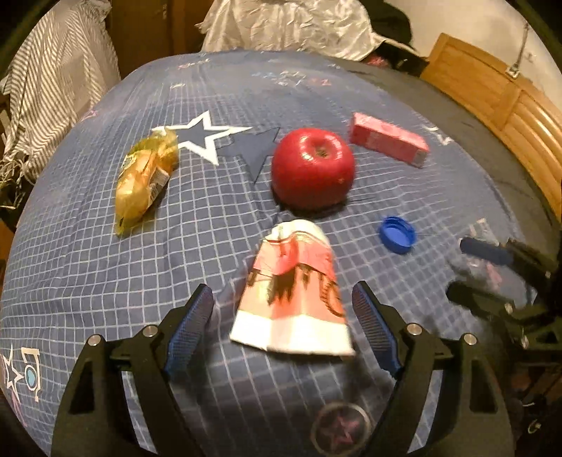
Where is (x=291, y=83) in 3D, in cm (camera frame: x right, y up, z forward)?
(1.8, 34.4, 40.8)

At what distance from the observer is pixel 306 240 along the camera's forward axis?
129mm

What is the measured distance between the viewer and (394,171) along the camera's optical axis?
249 millimetres

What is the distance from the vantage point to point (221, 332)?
118 mm

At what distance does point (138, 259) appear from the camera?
0.137 meters

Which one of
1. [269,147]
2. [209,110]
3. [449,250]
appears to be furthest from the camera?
[209,110]

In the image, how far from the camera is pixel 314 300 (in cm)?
10.4

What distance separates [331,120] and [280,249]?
27.7cm

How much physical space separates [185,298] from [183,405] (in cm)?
7.1

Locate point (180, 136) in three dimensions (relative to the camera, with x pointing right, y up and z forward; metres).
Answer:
(-0.132, 0.125, 0.233)

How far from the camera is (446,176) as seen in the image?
276 millimetres

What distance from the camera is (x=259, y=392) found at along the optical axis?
98 mm

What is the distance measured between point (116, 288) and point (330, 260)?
0.509 ft

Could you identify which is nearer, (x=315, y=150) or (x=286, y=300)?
(x=286, y=300)

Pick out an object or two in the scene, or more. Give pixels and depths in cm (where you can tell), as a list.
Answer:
- crushed red-and-white paper cup [295, 291]: 10.7 cm
- blue checked bedspread [87, 252]
- red apple [312, 172]: 15.9 cm
- yellow snack wrapper [145, 180]: 14.7 cm
- wooden headboard [491, 91]

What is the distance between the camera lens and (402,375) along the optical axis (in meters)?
0.051

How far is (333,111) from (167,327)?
389 mm

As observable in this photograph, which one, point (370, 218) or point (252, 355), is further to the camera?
point (370, 218)
